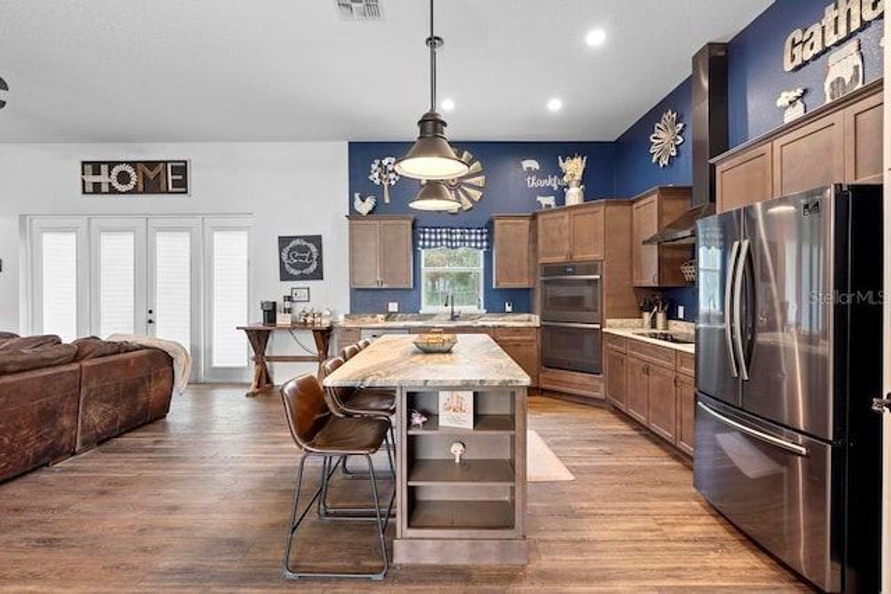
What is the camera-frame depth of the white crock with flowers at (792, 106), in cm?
289.8
